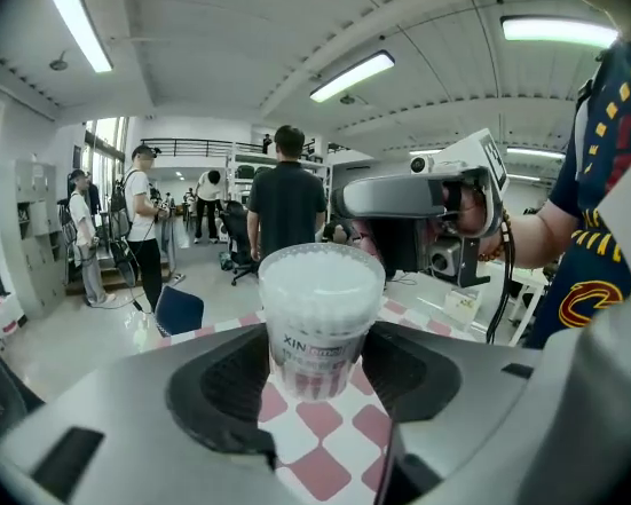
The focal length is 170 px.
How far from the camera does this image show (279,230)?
99.4 cm

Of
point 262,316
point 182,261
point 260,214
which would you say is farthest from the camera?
point 182,261

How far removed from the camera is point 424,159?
0.509 ft

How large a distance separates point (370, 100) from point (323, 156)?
171.2cm

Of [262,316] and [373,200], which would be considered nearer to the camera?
[373,200]

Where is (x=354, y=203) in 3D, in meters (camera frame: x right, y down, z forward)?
(0.026, -0.032, 0.109)

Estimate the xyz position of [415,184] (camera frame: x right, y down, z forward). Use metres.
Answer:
(0.066, -0.044, 0.100)

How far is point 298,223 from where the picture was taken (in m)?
1.011

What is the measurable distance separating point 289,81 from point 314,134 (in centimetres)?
176.2

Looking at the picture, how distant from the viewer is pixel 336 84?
1460mm

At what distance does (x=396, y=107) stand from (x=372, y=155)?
252.4cm

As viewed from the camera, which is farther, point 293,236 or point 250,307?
point 250,307

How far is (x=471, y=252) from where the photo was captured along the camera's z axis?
0.130 meters

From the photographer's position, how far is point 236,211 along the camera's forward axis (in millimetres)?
1924

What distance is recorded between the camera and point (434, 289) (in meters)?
2.408

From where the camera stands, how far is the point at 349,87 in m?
1.917

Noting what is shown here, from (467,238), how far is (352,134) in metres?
4.528

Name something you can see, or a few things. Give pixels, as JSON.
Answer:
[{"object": "cotton swab container", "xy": [321, 325]}, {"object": "translucent lid", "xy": [321, 276]}]
